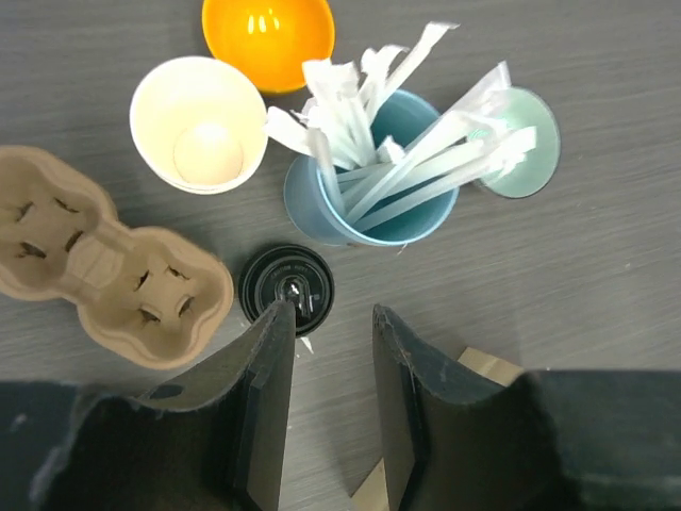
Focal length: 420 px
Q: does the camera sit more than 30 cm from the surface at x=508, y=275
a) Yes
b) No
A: a)
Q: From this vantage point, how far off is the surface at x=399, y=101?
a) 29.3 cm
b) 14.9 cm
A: a)
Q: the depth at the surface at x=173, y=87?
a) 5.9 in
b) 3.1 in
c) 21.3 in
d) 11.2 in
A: d)
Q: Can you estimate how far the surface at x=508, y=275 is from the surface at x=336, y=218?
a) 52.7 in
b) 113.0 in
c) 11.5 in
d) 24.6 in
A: c)
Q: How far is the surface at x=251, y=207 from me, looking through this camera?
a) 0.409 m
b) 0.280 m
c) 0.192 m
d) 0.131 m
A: a)
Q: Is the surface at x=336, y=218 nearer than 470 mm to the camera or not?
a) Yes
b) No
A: a)
